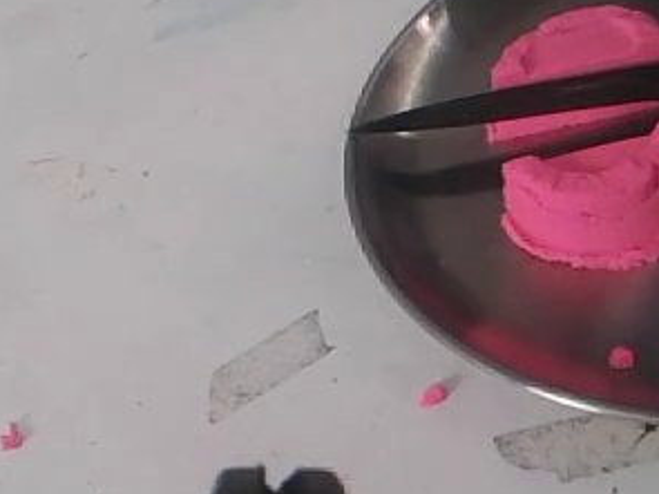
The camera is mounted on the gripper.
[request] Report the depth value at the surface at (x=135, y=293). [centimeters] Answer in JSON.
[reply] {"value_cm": 43.4}
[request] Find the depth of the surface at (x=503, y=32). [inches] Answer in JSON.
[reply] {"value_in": 18.2}
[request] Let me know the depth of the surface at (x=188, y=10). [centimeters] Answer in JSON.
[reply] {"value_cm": 55.3}
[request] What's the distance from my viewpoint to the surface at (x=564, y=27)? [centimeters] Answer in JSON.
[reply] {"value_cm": 40.0}
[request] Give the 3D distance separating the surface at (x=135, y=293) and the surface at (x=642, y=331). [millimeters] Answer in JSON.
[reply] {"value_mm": 193}
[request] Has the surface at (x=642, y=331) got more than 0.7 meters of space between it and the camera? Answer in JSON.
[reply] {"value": false}
